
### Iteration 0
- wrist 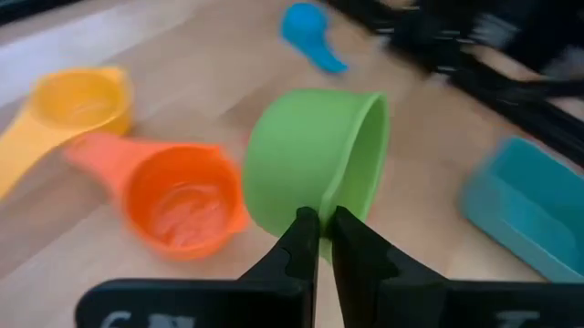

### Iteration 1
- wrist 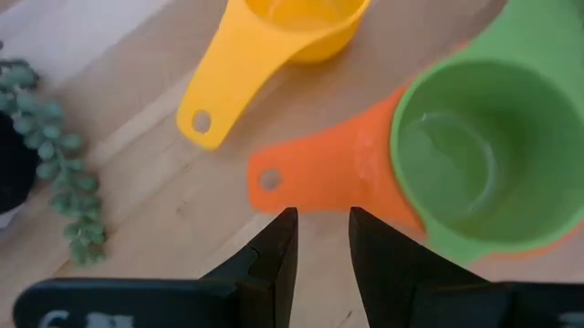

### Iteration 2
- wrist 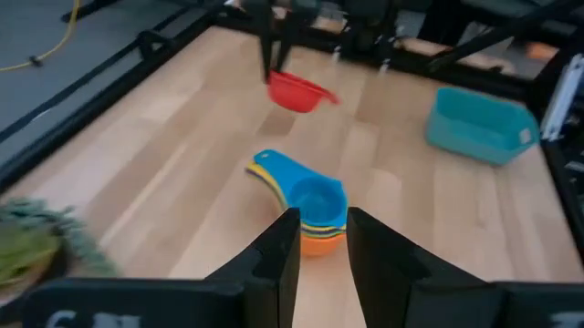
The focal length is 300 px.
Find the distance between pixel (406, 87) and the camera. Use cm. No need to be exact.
60cm
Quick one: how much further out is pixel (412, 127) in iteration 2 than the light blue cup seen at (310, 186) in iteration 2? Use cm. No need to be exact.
18cm
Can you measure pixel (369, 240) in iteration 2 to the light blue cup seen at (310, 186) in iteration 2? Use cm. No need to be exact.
26cm
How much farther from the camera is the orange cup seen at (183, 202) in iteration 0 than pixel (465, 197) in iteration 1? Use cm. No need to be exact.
9cm
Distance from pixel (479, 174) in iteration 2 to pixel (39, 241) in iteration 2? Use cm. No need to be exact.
56cm
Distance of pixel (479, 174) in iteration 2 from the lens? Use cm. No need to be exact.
46cm
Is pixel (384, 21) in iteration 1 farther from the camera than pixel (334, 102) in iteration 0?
yes
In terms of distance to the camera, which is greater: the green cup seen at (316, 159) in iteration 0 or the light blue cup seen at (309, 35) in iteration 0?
the light blue cup
